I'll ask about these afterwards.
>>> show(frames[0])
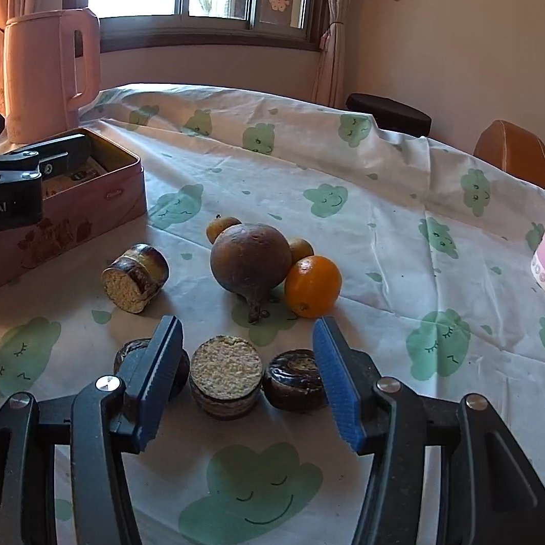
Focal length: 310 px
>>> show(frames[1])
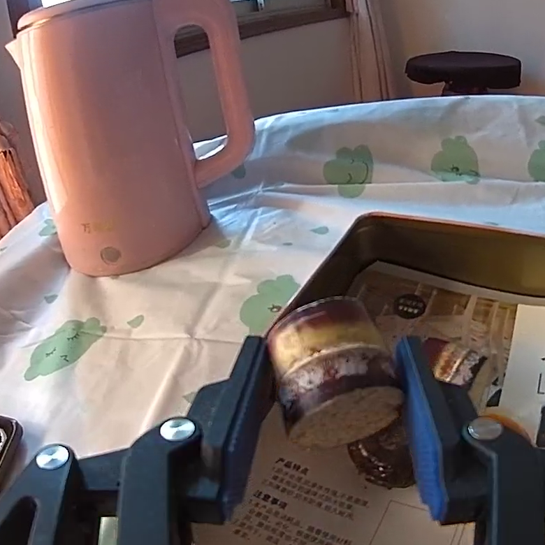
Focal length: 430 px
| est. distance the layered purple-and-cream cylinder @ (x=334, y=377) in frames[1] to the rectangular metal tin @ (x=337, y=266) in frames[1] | 13.3 cm. |
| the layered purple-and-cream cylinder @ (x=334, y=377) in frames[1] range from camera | 9.4 cm. |
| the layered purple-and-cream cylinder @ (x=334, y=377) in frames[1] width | 2.9 cm. |
